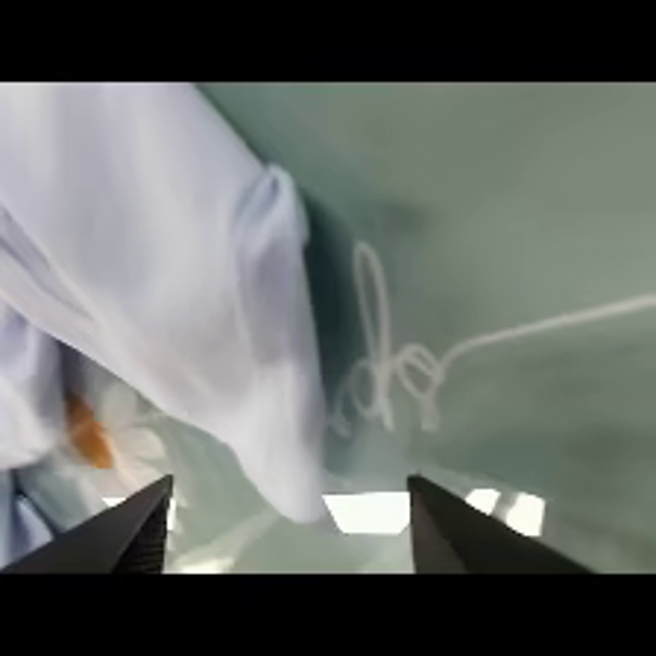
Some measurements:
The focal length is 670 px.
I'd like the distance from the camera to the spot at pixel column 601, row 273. about 11.1 cm
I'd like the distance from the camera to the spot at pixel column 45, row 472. about 34.4 cm
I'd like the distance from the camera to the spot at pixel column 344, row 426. about 17.2 cm
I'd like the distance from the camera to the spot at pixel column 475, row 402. about 14.0 cm
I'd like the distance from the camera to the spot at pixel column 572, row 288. about 11.6 cm
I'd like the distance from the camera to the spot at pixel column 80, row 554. about 13.8 cm
